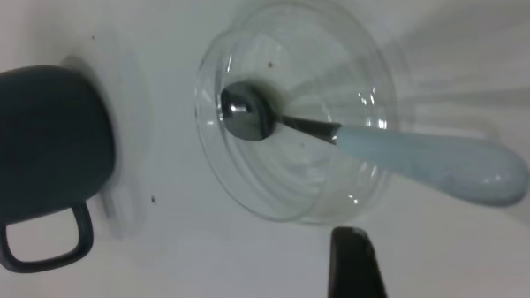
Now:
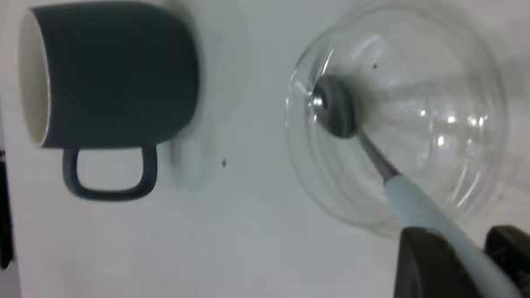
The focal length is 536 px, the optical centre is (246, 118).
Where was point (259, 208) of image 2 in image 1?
[194, 232]
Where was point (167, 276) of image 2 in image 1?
out of view
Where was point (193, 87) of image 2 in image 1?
[106, 135]
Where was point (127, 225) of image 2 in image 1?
[84, 292]
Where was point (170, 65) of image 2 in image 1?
[78, 119]
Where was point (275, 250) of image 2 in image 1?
[218, 268]
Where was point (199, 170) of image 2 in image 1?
[134, 213]
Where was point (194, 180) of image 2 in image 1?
[132, 225]
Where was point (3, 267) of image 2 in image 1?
out of view
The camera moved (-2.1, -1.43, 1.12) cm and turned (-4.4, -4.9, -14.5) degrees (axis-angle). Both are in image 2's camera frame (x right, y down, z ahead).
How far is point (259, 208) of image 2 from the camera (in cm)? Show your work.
In image 1: (194, 232)
Lens distortion: small
With the camera's turn undone = (194, 232) rotated by (4.4, 4.9, 14.5) degrees = (219, 179)
Shift in x = 219 - 259 = -40 px
Pixels from centre = 219 - 246 = -27 px
Depth = (focal length · move right - pixels from centre · move ahead) / shift = (536 · (-2.1) - (-27) · 1.12) / (-40) = (-1125.6 - (-30.24)) / (-40) = -1095.36 / (-40) = 27.4 cm
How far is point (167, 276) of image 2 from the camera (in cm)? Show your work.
In image 1: out of view, so can't triangulate
Depth ≈ 38.5 cm
